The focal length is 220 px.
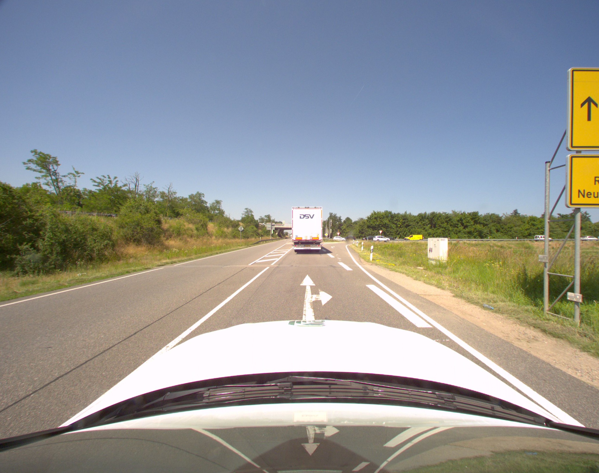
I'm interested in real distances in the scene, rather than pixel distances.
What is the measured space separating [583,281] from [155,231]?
25319mm

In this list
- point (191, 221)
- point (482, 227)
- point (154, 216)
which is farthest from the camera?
point (482, 227)

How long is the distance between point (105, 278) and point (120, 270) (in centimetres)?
269

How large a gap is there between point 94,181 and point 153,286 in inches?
1696

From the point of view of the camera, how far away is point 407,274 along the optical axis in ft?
28.5

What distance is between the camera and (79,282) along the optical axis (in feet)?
24.9

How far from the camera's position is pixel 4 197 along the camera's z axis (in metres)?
9.81

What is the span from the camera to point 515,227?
2988 inches

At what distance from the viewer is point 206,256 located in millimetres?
17543

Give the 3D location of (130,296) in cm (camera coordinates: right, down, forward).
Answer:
(-440, 155, 571)

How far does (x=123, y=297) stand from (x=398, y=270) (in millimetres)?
9487

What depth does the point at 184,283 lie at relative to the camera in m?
7.37

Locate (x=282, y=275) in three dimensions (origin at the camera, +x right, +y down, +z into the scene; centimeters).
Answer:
(-80, 155, 869)

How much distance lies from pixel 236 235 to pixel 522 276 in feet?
156

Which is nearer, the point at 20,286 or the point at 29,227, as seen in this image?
the point at 20,286

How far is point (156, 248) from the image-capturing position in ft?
62.1

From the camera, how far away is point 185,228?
29.8 metres

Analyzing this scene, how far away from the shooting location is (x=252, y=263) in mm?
12627

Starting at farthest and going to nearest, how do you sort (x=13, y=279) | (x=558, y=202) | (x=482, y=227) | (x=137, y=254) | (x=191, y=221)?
(x=482, y=227) > (x=191, y=221) > (x=137, y=254) > (x=13, y=279) > (x=558, y=202)

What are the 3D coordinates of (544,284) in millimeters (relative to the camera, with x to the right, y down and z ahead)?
(5892, 1195, 5482)

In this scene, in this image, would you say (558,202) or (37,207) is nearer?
(558,202)

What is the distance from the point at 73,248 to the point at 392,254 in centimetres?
2008

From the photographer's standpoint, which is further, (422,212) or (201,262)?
(422,212)
